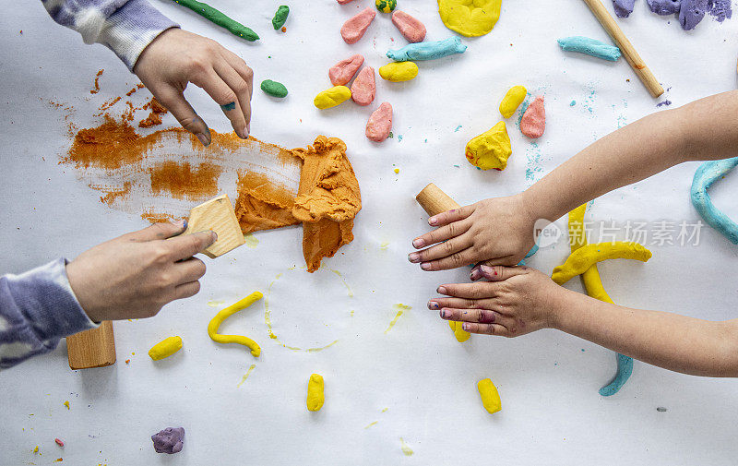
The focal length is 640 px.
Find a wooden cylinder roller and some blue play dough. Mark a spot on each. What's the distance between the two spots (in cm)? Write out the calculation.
Wooden cylinder roller: at (435, 200), depth ≈ 74.6 cm
Blue play dough: at (427, 50), depth ≈ 76.4 cm
Difference across the image ≈ 18.0 cm
Depth difference = 76.4 − 74.6 = 1.8 cm
Straight-line distance = √(difference across the image² + depth difference²) = √(18.0² + 1.8²) = 18.1 cm
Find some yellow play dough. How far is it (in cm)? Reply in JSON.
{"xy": [596, 256], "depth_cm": 76.6}
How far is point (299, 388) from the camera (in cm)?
77.5
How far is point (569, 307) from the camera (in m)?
0.714
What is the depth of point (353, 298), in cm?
77.5
